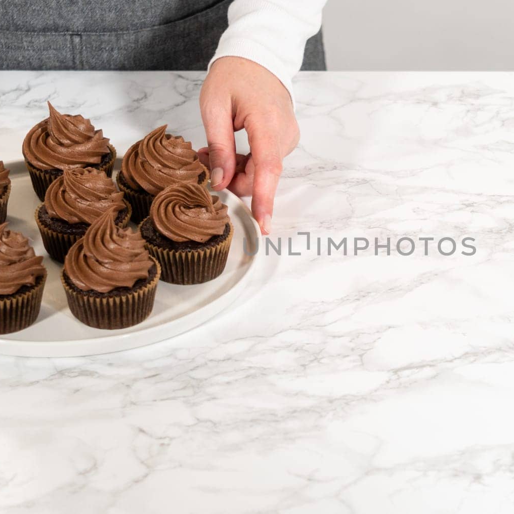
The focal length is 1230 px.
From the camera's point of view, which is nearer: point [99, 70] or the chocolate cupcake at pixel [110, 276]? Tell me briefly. The chocolate cupcake at pixel [110, 276] is nearer the lens.
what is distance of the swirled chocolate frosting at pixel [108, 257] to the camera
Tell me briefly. Around 33.8in.
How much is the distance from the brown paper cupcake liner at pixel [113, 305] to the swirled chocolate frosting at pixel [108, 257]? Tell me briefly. Straight line: 1.4in.
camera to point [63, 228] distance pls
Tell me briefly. That's 36.1in.
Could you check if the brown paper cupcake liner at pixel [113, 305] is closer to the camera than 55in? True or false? True.
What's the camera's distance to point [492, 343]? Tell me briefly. 34.9in or so.
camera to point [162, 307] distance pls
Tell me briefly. Somewhere near 35.3in.
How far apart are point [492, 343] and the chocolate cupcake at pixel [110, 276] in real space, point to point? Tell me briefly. approx 10.8in
